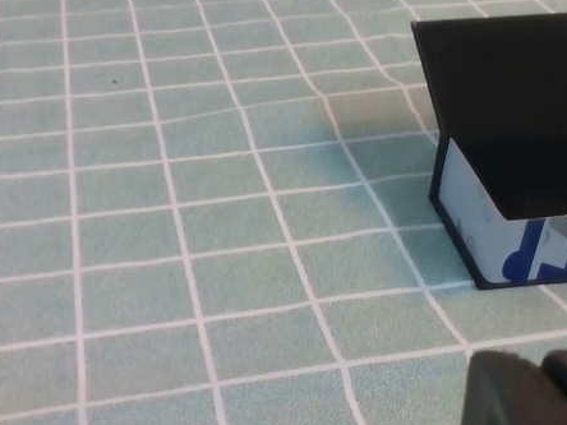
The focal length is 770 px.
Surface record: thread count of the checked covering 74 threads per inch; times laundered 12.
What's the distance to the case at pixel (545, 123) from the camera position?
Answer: Estimated at 36.8cm.
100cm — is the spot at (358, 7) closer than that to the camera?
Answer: yes
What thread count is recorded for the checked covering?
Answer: The recorded thread count is 74 threads per inch.
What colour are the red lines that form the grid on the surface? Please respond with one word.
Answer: White
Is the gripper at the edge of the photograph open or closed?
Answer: The gripper appears to be closed.
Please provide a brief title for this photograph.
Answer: Open Container on Checked Cloth
